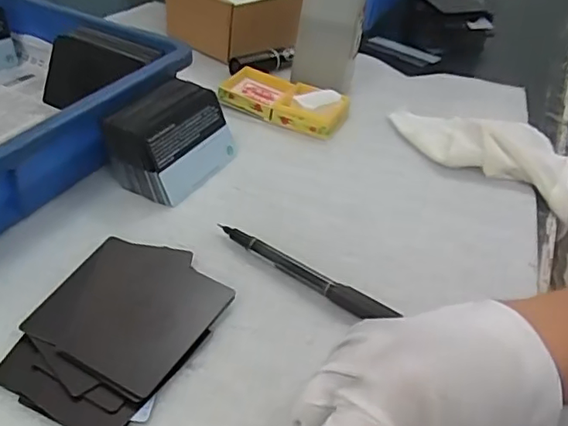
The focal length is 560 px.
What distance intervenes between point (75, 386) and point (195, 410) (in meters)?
0.06

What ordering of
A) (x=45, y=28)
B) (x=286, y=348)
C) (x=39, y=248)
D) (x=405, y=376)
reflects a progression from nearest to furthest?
(x=405, y=376) → (x=286, y=348) → (x=39, y=248) → (x=45, y=28)

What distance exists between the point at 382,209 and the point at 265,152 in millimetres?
111

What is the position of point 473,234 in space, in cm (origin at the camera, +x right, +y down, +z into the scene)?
(13.4, 1.5, 40.4)

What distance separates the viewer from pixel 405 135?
498 mm

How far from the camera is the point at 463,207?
0.42m

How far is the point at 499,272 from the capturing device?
1.246ft

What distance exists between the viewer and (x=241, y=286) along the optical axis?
0.33m

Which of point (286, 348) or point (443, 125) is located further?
point (443, 125)

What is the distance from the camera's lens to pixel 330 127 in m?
0.48

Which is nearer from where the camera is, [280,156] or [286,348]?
[286,348]

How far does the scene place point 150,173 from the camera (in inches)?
14.79

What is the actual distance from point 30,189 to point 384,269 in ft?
0.76

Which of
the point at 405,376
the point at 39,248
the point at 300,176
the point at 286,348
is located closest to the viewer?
the point at 405,376

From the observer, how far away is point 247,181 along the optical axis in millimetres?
418

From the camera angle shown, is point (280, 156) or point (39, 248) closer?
point (39, 248)

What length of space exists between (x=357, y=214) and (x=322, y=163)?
0.07 metres

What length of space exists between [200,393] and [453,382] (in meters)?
0.12

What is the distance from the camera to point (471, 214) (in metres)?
0.42

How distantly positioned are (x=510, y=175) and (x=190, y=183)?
255 millimetres

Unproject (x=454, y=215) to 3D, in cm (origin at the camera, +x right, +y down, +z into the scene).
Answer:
(12.4, 0.2, 41.5)

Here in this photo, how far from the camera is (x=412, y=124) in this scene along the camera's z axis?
51.7 centimetres

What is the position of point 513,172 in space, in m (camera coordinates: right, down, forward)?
(0.182, -0.032, 0.457)
